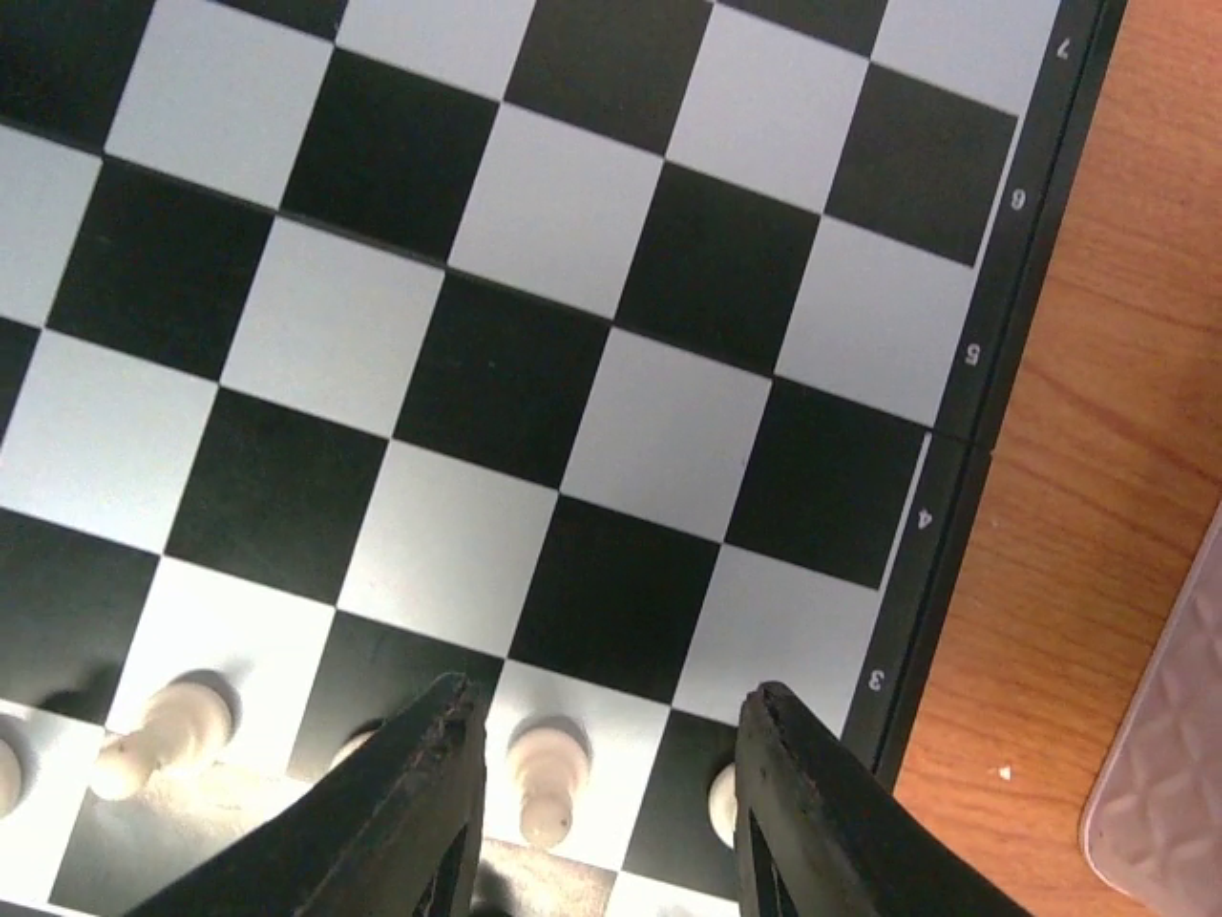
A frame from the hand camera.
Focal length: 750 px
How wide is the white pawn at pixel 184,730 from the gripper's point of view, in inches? 0.4 in.
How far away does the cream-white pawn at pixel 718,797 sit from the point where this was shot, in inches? 5.4 in.
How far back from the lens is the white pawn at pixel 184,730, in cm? 12.3 cm.
